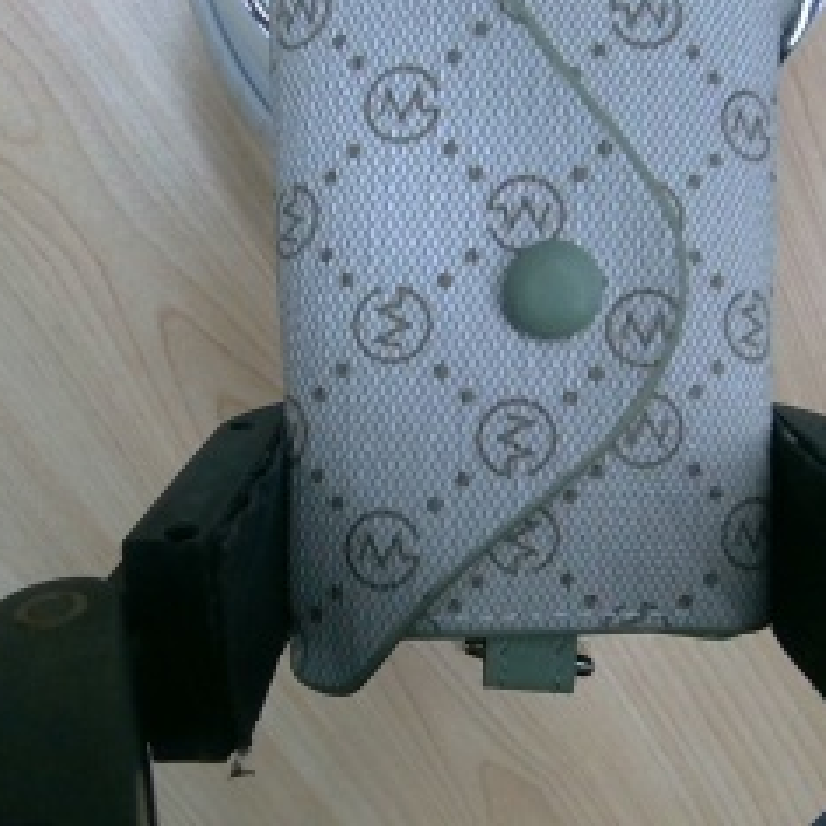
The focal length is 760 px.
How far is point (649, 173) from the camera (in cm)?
8.0
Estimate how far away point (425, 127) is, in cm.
7.8
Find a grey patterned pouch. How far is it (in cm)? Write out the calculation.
Position in the image: (519, 302)
Endpoints: (285, 339), (768, 339)
Size in pixels = 768 − 285 = 483 px
Actual size ≈ 5.3 cm
Depth = focal length × actual size ÷ size in pixels = 760 × 5.3 ÷ 483 = 8.3 cm
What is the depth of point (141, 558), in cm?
6.5
